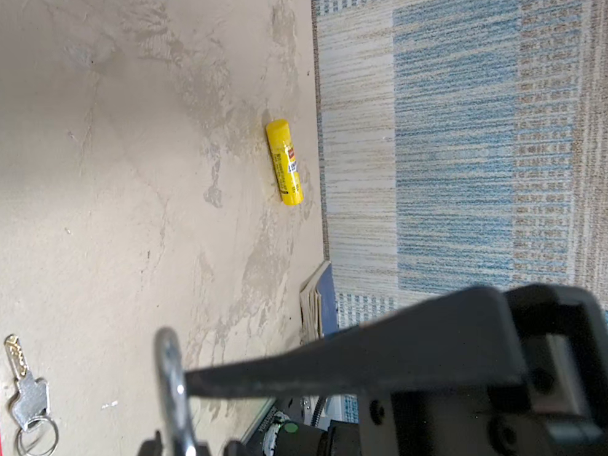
Prompt: I want to know how far the yellow glue stick at (x=284, y=161) is from the camera. I need it in inches. Number only.
Response: 19.3

Prompt: Compute the depth of the padlock at (x=173, y=377) in camera coordinates. I need it in inches. Number only.
Response: 3.2

Prompt: Depth estimate for the spot at (x=114, y=115), please. I need it in inches. Number only.
Response: 10.0

Prompt: what is distance of the spot at (x=541, y=303) to the camera
I need it in inches. Number only.
Response: 4.8

